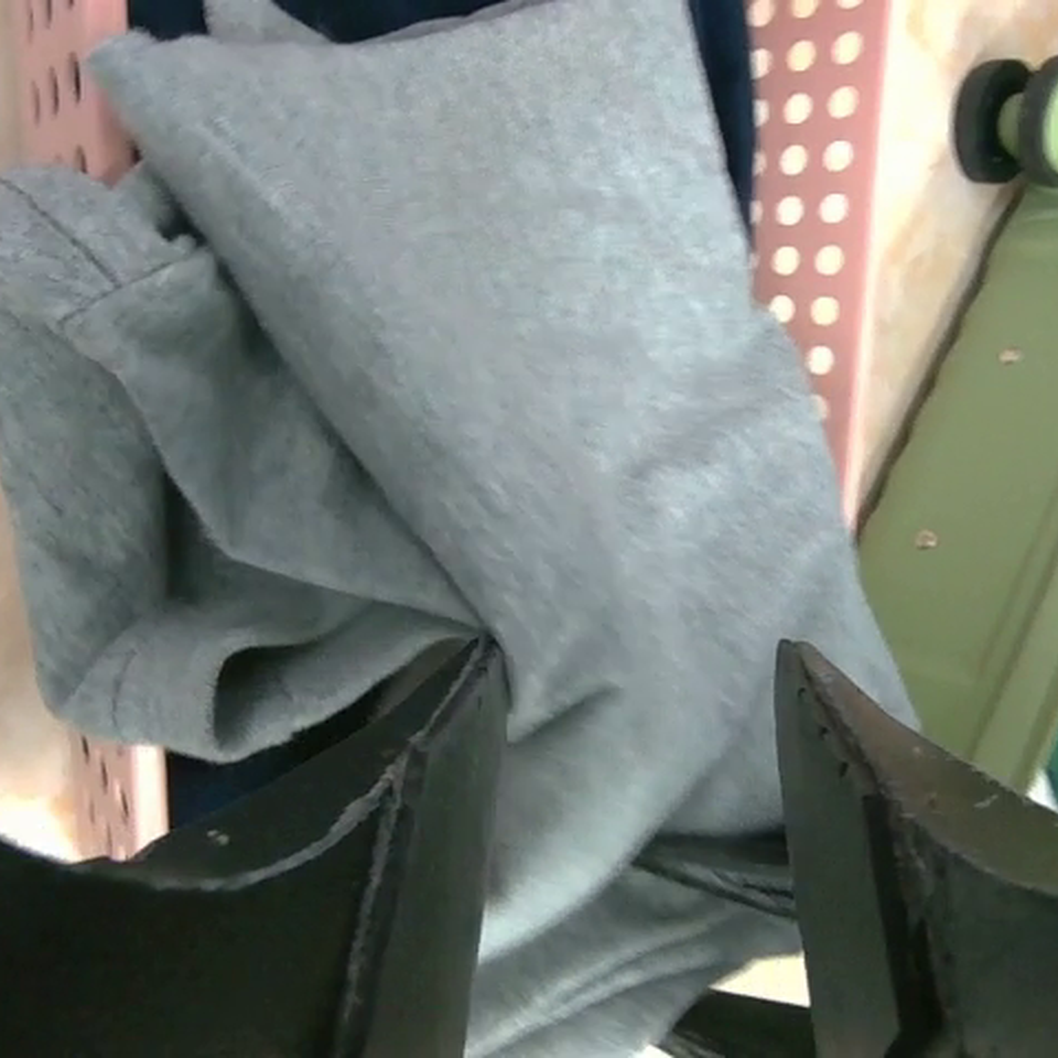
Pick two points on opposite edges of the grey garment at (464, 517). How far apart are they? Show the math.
Actual size ~ 18.0 cm
Edge pixels: (40, 652), (809, 409)
Size in the image = sqrt((809 - 40)**2 + (652 - 409)**2) = 806 px
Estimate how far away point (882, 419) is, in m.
0.447
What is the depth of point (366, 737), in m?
0.100
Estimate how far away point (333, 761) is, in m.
0.092
